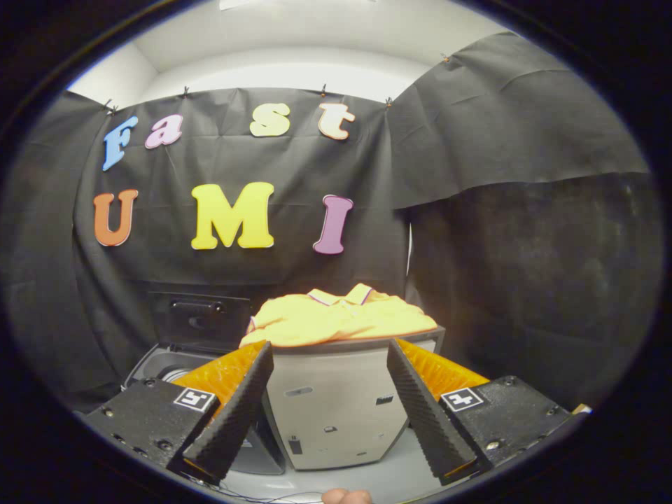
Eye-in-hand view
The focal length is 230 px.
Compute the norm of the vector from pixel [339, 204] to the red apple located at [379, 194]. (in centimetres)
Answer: This photo doesn't show any red apple.
pixel [442, 176] or pixel [262, 149] nearer to camera
Answer: Should be pixel [442, 176].
how far away is pixel [208, 179] from the camera in this shot
(in centimetres)
Answer: It's roughly 80.3 centimetres from the lens.
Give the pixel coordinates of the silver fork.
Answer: I can't tell, because I don't see any silver fork.
Need to know if pixel [286, 136] is further from the camera than the grey box-shaped stand.
Answer: yes
